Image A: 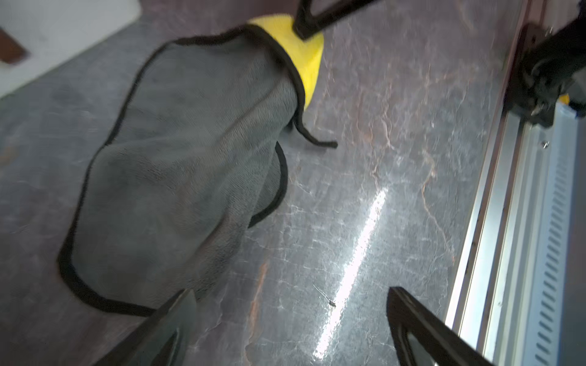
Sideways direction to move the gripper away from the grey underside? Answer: right
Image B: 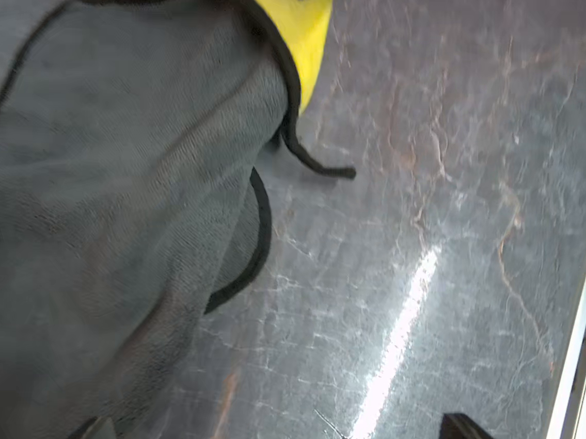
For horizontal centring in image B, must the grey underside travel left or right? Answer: right
